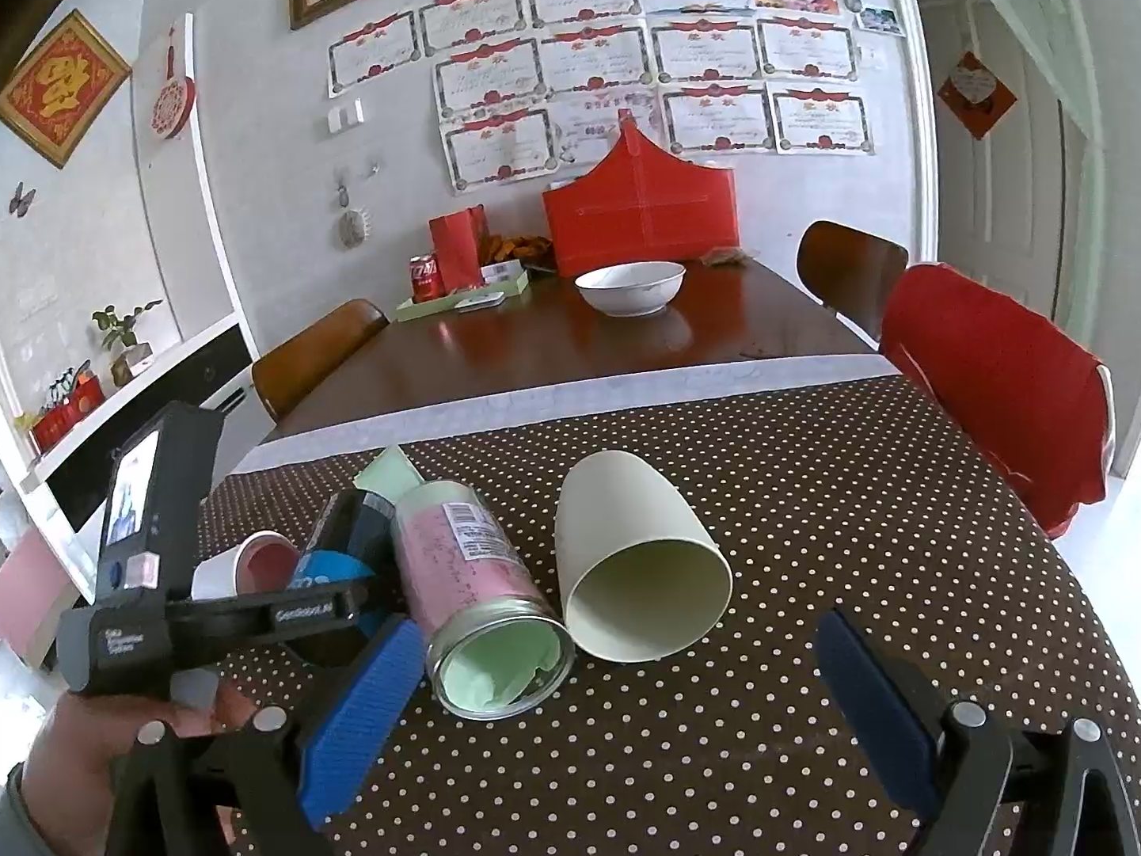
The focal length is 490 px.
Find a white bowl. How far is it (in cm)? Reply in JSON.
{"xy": [627, 290], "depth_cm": 65.1}
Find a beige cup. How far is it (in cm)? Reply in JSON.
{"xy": [645, 580], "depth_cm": 25.1}
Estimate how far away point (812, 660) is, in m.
0.22
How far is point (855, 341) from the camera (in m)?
0.53
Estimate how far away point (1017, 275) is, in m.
1.43
